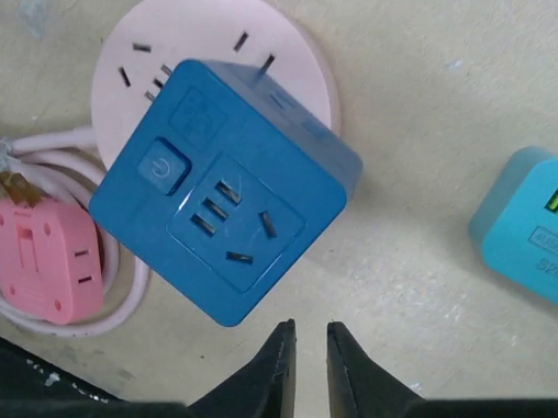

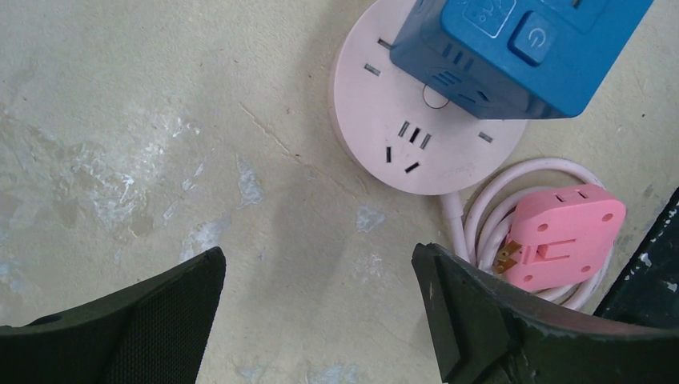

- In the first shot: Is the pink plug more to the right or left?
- Left.
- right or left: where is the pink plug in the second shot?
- Right.
